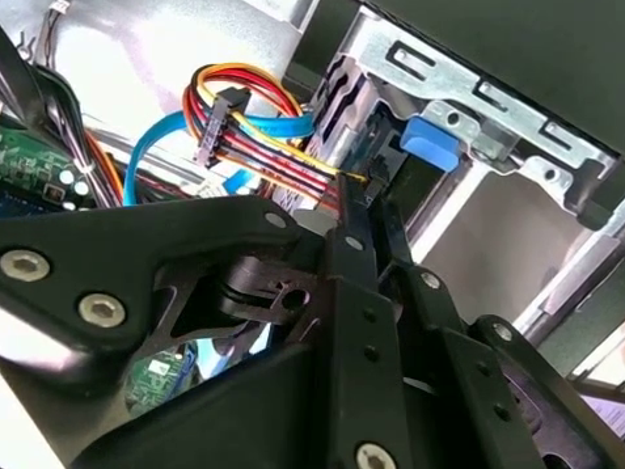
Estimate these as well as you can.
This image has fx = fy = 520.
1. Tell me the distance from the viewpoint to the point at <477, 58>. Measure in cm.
about 12.1 centimeters
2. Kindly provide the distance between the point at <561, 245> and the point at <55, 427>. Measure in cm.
about 17.2 centimeters
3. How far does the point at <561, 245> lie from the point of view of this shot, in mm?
about 184 millimeters
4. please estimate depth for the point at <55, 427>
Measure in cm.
about 6.6 centimeters
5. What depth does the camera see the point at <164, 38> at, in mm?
about 280 millimeters
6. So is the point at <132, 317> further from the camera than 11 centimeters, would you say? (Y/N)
N
